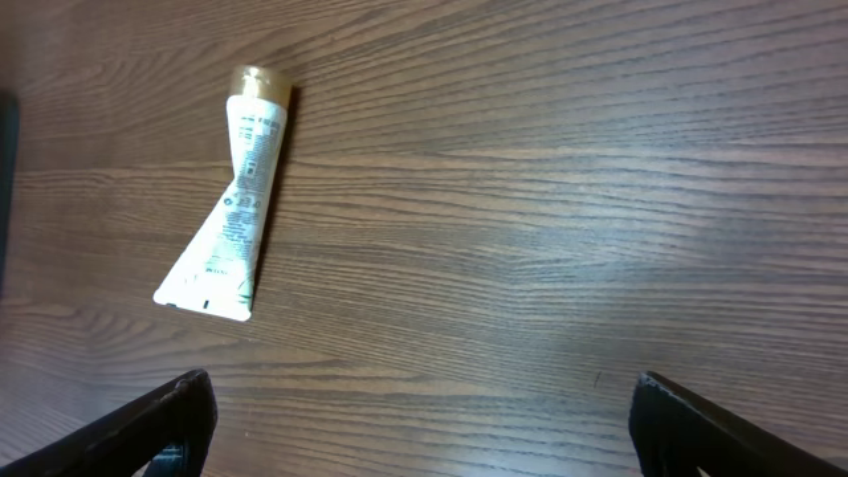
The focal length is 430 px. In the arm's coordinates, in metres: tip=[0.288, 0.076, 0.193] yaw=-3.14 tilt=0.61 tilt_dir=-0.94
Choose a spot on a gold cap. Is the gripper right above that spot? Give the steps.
Gold cap: at (260, 84)
Going straight down, the gripper lands at: (540, 305)
Offset right in the picture ≈ -0.207 m
Offset up in the picture ≈ 0.166 m
Picture right, in the arm's axes = (cos(yaw), sin(yaw)) = (cos(-3.14), sin(-3.14)) = (-1.000, -0.002)
Picture up, in the arm's axes = (-sin(yaw), cos(yaw)) = (0.002, -1.000)
Move = offset right · picture right + offset up · picture up = -0.207 · (-1.000, -0.002) + 0.166 · (0.002, -1.000) = (0.207, -0.166) m
Goal = tip + move = (0.288, 0.076) + (0.207, -0.166) = (0.495, -0.090) m
Length of the move = √(0.207² + (-0.166)²) = 0.265 m
Lined up (within 0.02 m)? 0.265 ≥ 0.02, so no
